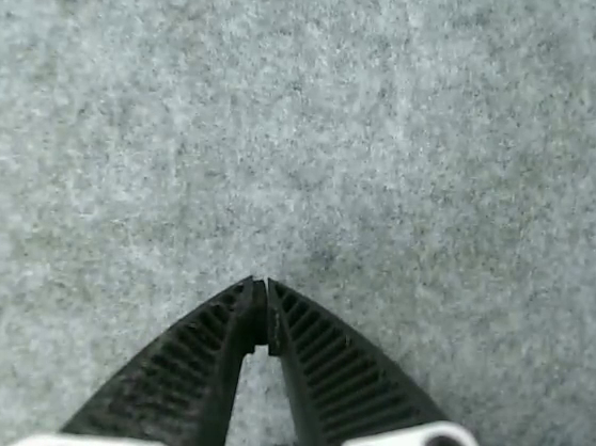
Question: So how far away from us is point x=350, y=300 in this picture?
(A) 3.9 centimeters
(B) 14.7 centimeters
(C) 7.6 centimeters
Answer: (B) 14.7 centimeters

Question: For this image, determine the depth of point x=50, y=166.
(A) 4.8 centimeters
(B) 8.6 centimeters
(C) 15.3 centimeters
Answer: (C) 15.3 centimeters

Question: Determine whether point x=328, y=130 is located at a distance greater than 21 centimeters from the camera.
(A) No
(B) Yes
Answer: (A) No

